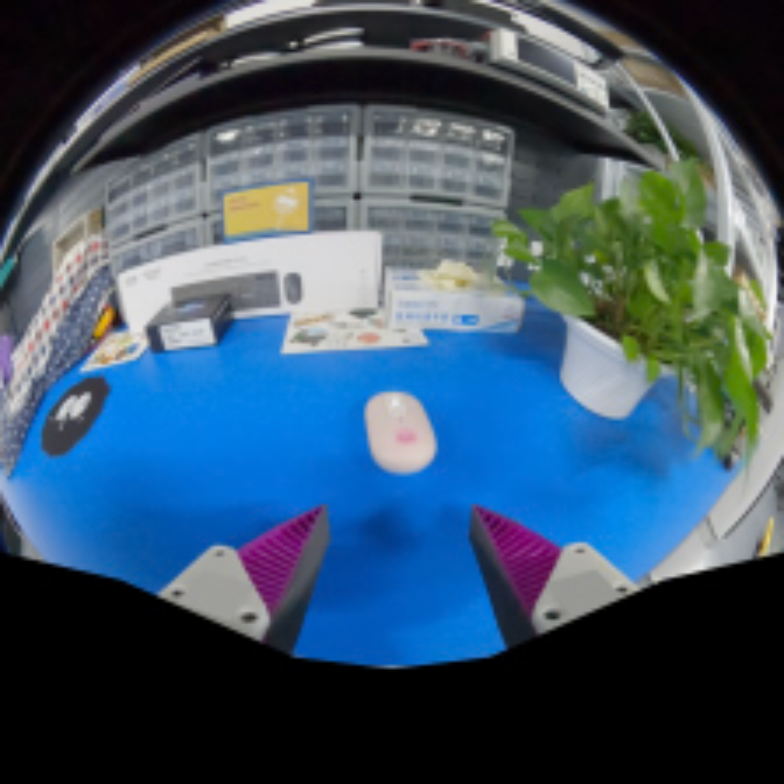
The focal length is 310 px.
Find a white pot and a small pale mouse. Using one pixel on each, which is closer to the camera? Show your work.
White pot: at (593, 372), depth: about 31.4 cm
Small pale mouse: at (400, 439), depth: about 25.3 cm
Depths: 25.3 < 31.4
Closer to the camera: small pale mouse
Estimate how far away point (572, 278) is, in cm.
27.0
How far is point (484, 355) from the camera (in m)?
0.43
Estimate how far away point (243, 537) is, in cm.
20.0
